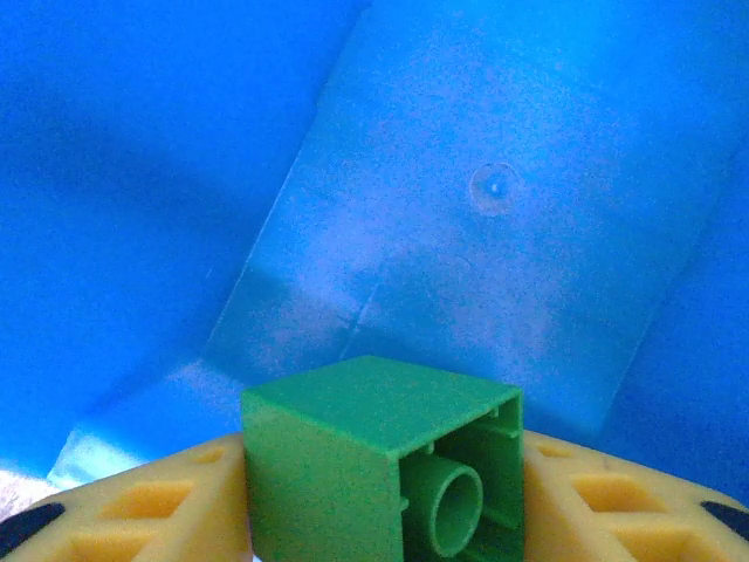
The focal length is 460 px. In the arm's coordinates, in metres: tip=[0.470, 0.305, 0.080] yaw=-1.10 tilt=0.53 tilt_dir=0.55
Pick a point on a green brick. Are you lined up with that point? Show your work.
Green brick: at (383, 461)
Going straight down, the gripper lands at: (381, 454)
Offset right in the image ≈ 0.002 m
Offset up in the image ≈ 0.008 m
Image right, in the arm's axes = (cos(yaw), sin(yaw)) = (cos(-1.10), sin(-1.10)) = (0.454, -0.891)
Image up, in the arm's axes = (-sin(yaw), cos(yaw)) = (0.891, 0.454)
Move = offset right * image right + offset up * image up = 0.002 * (0.454, -0.891) + 0.008 * (0.891, 0.454) = (0.008, 0.002) m
Target = tip + move = (0.470, 0.305) + (0.008, 0.002) = (0.478, 0.307) m
Distance to move = sqrt(0.008^2 + 0.002^2) = 0.008 m
Lined up (within 0.02 m)? 0.008 < 0.02, so yes
